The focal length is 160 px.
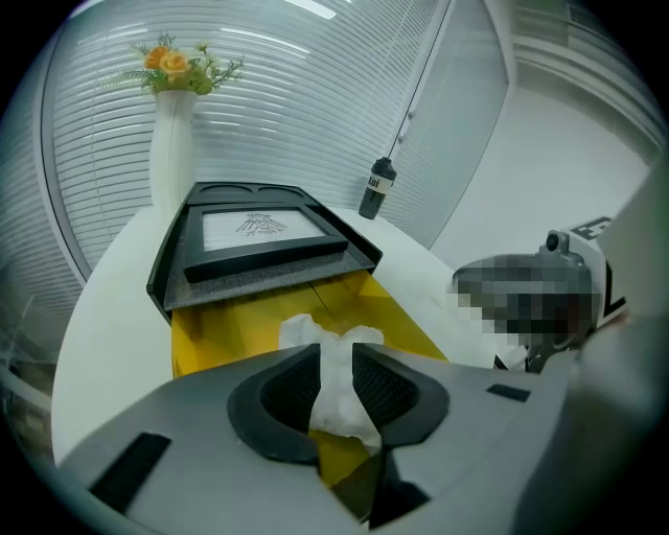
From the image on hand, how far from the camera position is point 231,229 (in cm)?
13.1

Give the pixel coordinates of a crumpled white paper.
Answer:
(335,378)

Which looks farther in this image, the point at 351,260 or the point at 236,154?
the point at 236,154

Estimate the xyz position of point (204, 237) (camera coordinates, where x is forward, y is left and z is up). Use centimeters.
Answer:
(11.0, 11.1, 2.5)

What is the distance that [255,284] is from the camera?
0.109 metres

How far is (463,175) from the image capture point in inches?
34.91

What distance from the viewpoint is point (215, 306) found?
13.2 centimetres

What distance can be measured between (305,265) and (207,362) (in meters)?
0.117

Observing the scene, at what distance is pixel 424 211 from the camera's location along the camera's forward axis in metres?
0.905

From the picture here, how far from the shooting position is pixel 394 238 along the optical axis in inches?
18.56

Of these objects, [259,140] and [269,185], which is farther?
[259,140]

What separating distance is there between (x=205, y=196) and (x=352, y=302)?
0.238 meters

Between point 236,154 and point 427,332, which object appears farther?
point 236,154

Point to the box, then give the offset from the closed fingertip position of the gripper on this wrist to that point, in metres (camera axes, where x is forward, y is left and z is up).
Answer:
(230, 329), offset (0.012, 0.104, -0.004)

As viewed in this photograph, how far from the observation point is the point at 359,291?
19.7cm

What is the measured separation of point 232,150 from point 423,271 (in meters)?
0.556

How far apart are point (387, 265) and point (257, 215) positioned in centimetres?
26.0

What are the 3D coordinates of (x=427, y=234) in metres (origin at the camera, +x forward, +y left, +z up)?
(1.144, -0.728, 0.259)

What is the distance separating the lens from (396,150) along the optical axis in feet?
1.641
